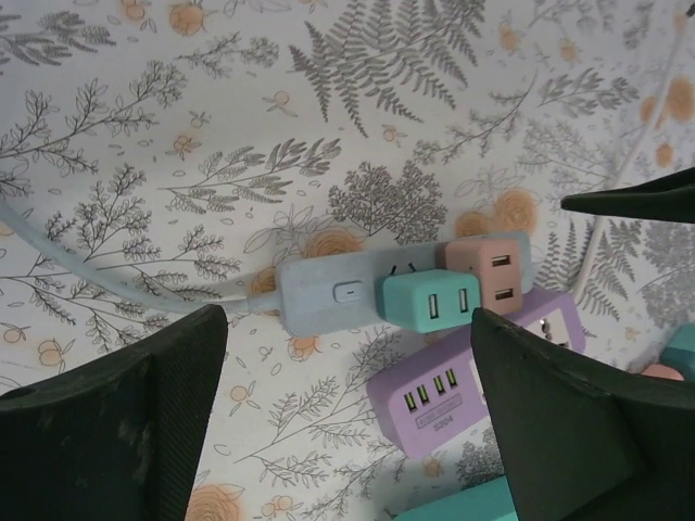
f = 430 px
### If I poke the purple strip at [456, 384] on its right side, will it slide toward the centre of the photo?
Yes

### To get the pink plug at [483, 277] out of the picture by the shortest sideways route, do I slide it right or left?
Right

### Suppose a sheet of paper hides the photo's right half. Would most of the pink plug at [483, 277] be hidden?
Yes

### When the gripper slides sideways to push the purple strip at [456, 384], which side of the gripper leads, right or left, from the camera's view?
Right

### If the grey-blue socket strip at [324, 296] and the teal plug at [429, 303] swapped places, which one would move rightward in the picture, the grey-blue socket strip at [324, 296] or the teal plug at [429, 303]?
The grey-blue socket strip

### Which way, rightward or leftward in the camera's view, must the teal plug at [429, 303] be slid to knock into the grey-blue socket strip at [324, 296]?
Leftward

